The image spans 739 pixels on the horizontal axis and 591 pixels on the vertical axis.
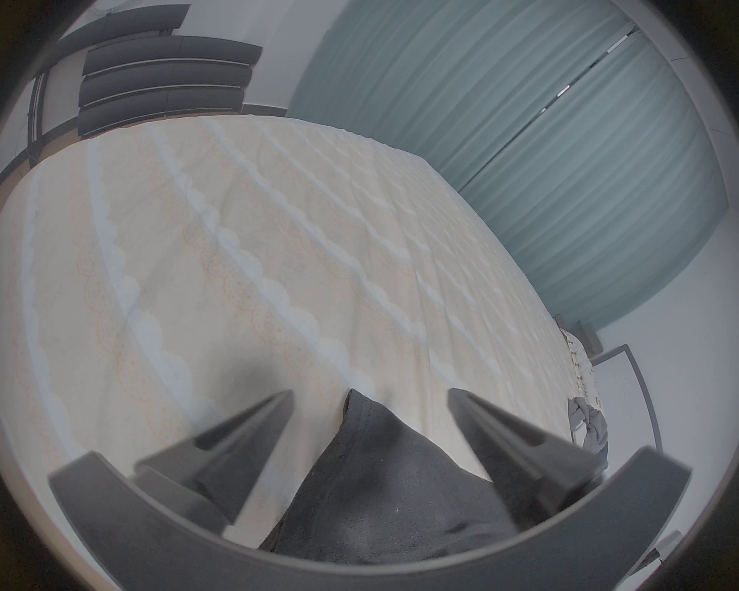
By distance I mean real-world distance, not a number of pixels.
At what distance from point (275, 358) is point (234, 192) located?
0.513 feet

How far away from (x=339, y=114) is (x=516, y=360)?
76.71 inches

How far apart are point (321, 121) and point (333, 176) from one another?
1765 millimetres

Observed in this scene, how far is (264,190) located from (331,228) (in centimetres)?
8.1

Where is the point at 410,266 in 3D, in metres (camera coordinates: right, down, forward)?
(0.050, -0.037, 0.240)

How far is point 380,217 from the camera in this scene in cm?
26.8

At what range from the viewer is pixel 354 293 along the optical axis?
16.8 centimetres

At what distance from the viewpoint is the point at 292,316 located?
0.418 feet

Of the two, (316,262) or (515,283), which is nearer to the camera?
(316,262)

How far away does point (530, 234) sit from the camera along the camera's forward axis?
3.695ft

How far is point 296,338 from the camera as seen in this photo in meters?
0.121

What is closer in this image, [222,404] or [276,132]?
[222,404]

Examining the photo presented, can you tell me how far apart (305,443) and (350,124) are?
6.189 ft

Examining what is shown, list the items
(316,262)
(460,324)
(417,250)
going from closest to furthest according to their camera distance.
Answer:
(316,262) < (460,324) < (417,250)

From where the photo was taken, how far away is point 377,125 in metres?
1.216

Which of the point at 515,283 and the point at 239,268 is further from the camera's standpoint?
the point at 515,283

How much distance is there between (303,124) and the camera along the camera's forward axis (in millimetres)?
322

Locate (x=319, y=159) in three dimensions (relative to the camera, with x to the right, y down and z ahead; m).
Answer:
(-0.079, -0.217, 0.275)

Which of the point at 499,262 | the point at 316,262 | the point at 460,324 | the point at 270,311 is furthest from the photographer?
the point at 499,262

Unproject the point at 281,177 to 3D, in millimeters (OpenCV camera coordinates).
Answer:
(-102, -138, 201)

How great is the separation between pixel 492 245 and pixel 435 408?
0.750 meters

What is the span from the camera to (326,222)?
0.200 metres

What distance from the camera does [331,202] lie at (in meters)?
0.226
